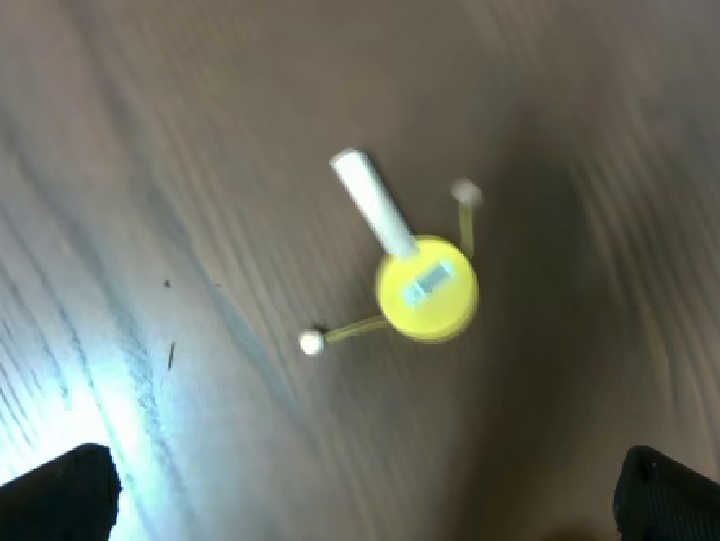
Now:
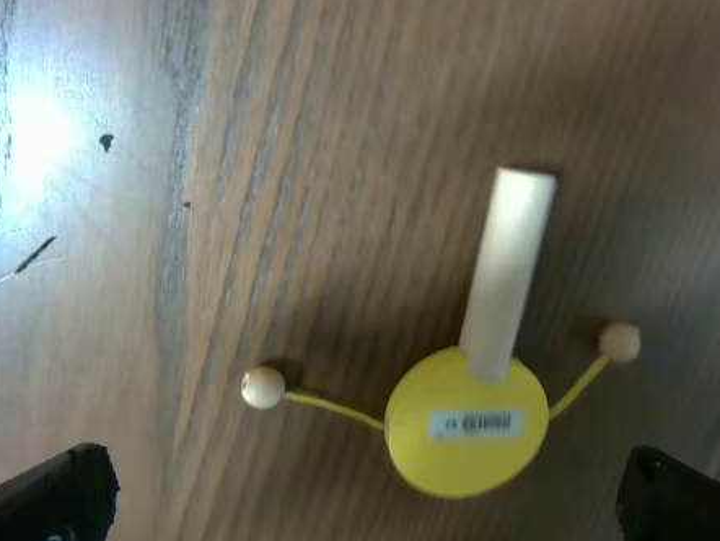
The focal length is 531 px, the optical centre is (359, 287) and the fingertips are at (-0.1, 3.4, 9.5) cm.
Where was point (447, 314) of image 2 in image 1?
[371, 248]
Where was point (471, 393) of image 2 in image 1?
[411, 268]
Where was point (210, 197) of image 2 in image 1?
[225, 275]
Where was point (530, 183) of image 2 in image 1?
[351, 158]
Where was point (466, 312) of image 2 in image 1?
[375, 235]
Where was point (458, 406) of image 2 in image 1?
[411, 280]
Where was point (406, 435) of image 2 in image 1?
[399, 313]
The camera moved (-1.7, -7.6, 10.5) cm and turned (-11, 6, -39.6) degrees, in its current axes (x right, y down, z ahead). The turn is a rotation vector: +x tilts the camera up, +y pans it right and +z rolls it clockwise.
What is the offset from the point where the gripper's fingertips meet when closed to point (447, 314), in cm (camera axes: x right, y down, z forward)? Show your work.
Match in image 1: (371, 248)
Lens distortion: small
Corrected for the turn = (371, 248) rotated by (11, -6, 39.6) degrees = (377, 149)
Parallax in y = 149 - 314 = -165 px
Pixels from centre = 149 - 287 = -138 px
Depth = (focal length × move down - pixels from centre × move ahead) / parallax = (531 × (-7.6) - (-138) × 10.5) / (-165) = (-4035.6 - (-1449)) / (-165) = -2586.6 / (-165) = 15.7 cm
Right of the camera = (x - centre x) × depth / focal length = (447 - 359) × 15.7 / 531 = 2.6 cm
Down from the camera = (y - centre y) × depth / focal length = (314 - 287) × 15.7 / 531 = 0.8 cm
From the fingertips = (right, down, depth) - fingertips = (2.6, 0.8, 15.7) - (-0.1, 3.4, 9.5) = (2.7, -2.6, 6.2) cm
Would the fingertips close on that exact spot? no
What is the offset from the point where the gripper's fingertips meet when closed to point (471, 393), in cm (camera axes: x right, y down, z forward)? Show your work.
Match in image 1: (411, 268)
Lens distortion: small
Corrected for the turn = (411, 268) rotated by (11, -6, 39.6) degrees = (394, 192)
Parallax in y = 192 - 393 = -201 px
Pixels from centre = 192 - 287 = -95 px
Depth = (focal length × move down - pixels from centre × move ahead) / parallax = (531 × (-7.6) - (-95) × 10.5) / (-201) = (-4035.6 - (-997.5)) / (-201) = -3038.1 / (-201) = 15.1 cm
Right of the camera = (x - centre x) × depth / focal length = (471 - 359) × 15.1 / 531 = 3.2 cm
Down from the camera = (y - centre y) × depth / focal length = (393 - 287) × 15.1 / 531 = 3.0 cm
From the fingertips = (right, down, depth) - fingertips = (3.2, 3.0, 15.1) - (-0.1, 3.4, 9.5) = (3.3, -0.4, 5.6) cm
Would the fingertips close on that exact spot? no
